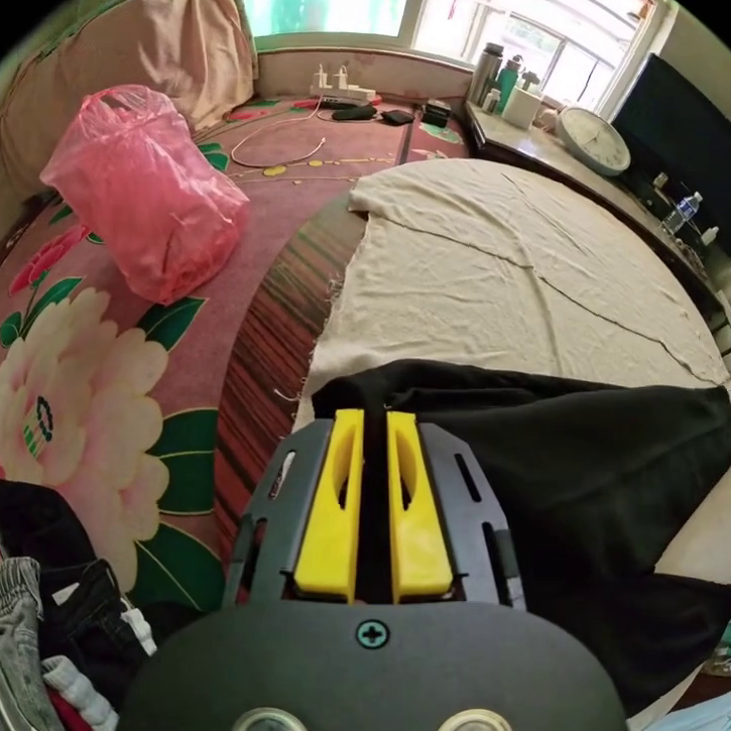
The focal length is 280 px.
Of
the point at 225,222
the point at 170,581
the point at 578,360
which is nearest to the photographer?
the point at 170,581

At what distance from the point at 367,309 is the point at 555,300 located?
32.1cm

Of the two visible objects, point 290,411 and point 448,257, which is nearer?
point 290,411

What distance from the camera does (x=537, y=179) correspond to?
66.4 cm

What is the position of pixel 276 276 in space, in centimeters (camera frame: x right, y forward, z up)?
(-11.7, 36.3, 12.0)

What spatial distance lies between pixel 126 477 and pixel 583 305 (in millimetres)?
814

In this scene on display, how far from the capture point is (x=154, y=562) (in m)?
0.27

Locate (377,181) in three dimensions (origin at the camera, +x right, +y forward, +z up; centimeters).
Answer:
(2.0, 49.7, 35.8)

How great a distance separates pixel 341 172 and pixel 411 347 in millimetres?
627

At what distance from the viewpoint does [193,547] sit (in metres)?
0.28

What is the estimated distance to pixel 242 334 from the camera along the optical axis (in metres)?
0.32

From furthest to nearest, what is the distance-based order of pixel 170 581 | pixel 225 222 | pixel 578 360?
1. pixel 225 222
2. pixel 578 360
3. pixel 170 581

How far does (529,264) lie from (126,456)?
0.73 meters

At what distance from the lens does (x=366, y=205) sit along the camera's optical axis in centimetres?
44.0

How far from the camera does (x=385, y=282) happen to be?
37.2 cm

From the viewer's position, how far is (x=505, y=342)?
353 mm

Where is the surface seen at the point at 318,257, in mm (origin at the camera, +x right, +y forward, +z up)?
(-66, 385, 152)

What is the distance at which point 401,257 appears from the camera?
0.40 metres

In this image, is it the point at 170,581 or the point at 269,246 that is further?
the point at 269,246

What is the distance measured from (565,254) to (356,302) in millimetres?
471

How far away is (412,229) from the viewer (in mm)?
435

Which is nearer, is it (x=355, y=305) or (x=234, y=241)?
(x=355, y=305)

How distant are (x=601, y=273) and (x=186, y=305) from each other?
2.780ft
